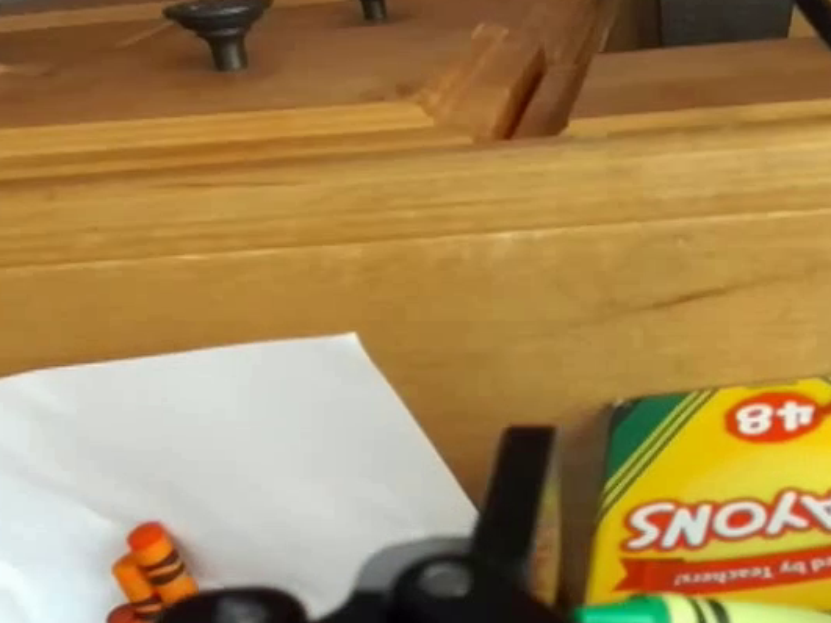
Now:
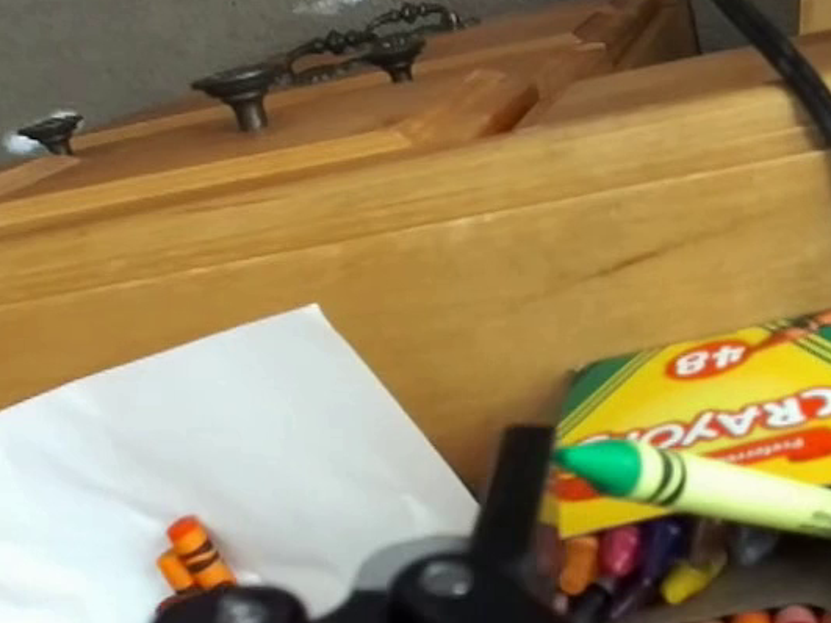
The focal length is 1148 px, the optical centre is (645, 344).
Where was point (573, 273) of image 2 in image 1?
[626, 302]
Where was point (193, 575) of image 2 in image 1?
[153, 587]
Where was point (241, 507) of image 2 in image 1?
[217, 517]
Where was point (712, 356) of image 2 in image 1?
[777, 412]
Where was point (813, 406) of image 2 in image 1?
out of view
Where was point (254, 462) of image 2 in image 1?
[242, 478]
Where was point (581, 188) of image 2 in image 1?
[647, 211]
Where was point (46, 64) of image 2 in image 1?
out of view
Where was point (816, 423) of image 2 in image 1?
out of view
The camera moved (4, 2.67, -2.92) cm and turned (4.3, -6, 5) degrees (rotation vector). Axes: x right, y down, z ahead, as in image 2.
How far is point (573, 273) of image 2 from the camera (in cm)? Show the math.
In image 1: (626, 302)
Lens distortion: small
With the camera's turn undone = (626, 302) rotated by (-4.3, 6, -5) degrees = (747, 385)
Disparity in x = 747 − 573 = 174 px
Pixels from centre = 747 − 645 = 102 px
Depth = (focal length × move right − pixels from centre × move ahead) ÷ disparity = (1148 × 4 − 102 × (-2.92)) ÷ 174 = (4592 − (-297.84)) ÷ 174 = 4889.84 ÷ 174 = 28.1 cm
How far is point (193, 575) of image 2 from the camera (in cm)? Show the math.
In image 1: (153, 587)
Lens distortion: small
With the camera's turn undone = (153, 587) rotated by (-4.3, 6, -5) degrees = (307, 704)
Disparity in y = 704 − 575 = 129 px
Pixels from centre = 704 − 344 = 360 px
Depth = (focal length × move down − pixels from centre × move ahead) ÷ disparity = (1148 × 2.67 − 360 × (-2.92)) ÷ 129 = (3065.16 − (-1051.2)) ÷ 129 = 4116.36 ÷ 129 = 31.9 cm
